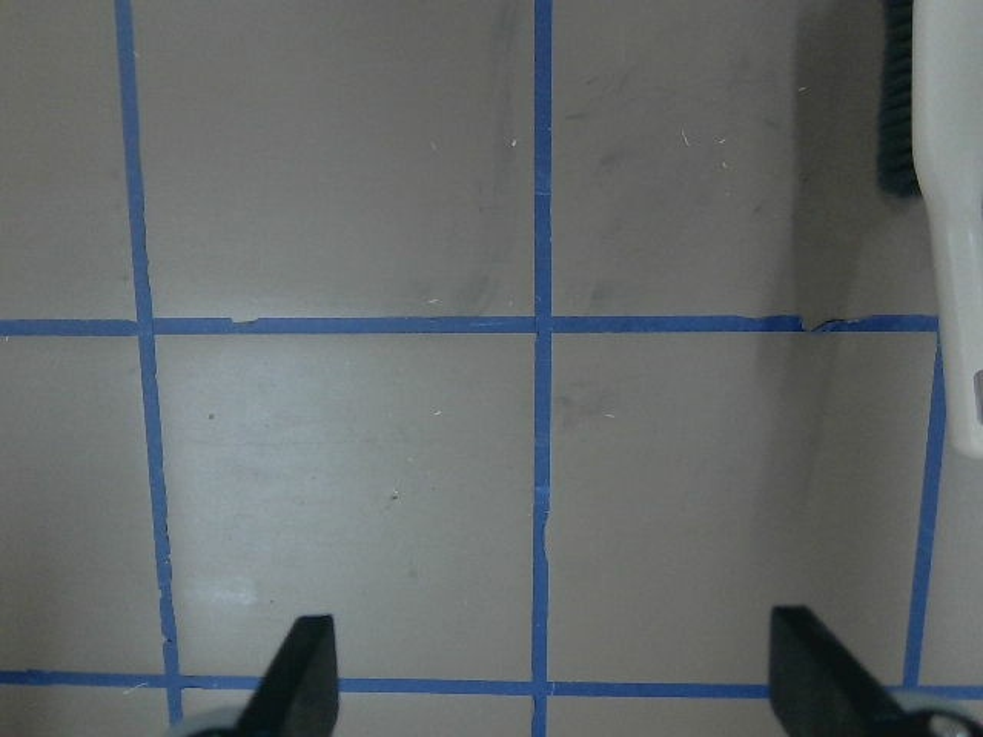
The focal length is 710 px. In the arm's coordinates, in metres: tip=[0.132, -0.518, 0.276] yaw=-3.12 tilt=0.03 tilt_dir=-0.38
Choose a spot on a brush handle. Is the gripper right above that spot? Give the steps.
Brush handle: pixel (946, 54)
Spot straight below the gripper: (532, 423)
Offset right in the image ≈ 0.205 m
Offset up in the image ≈ 0.190 m
Image right, in the arm's axes = (cos(yaw), sin(yaw)) = (cos(-3.12), sin(-3.12)) = (-1.000, -0.022)
Image up, in the arm's axes = (-sin(yaw), cos(yaw)) = (0.022, -1.000)
Move = offset right * image right + offset up * image up = 0.205 * (-1.000, -0.022) + 0.190 * (0.022, -1.000) = (-0.201, -0.195) m
Target = tip + move = (0.132, -0.518) + (-0.201, -0.195) = (-0.069, -0.713) m
Distance to move = sqrt((-0.201)^2 + (-0.195)^2) = 0.280 m
Lined up (within 0.02 m)? 0.280 >= 0.02, so no
